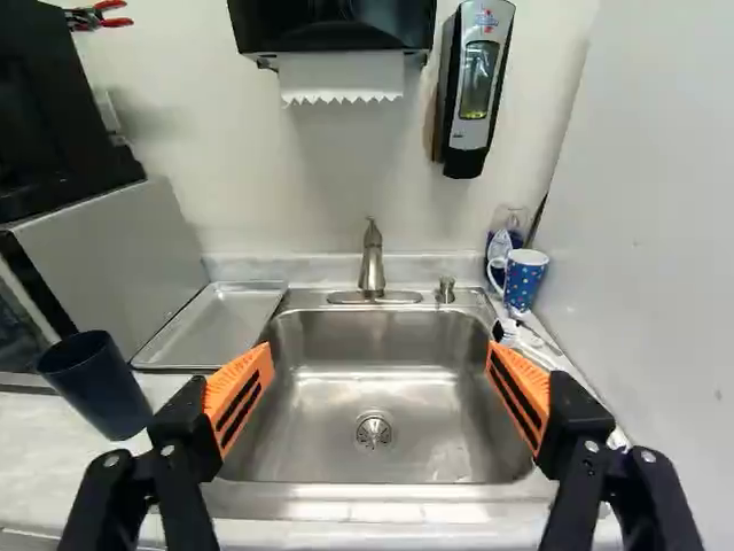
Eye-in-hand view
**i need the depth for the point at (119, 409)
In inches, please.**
15.0

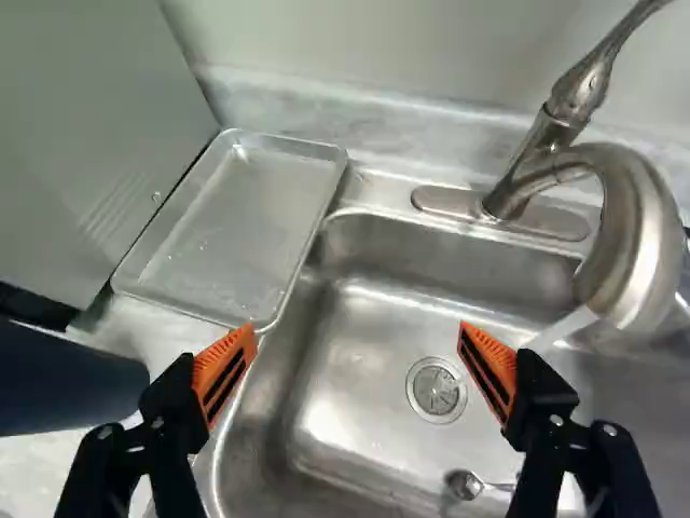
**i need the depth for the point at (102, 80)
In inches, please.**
9.6

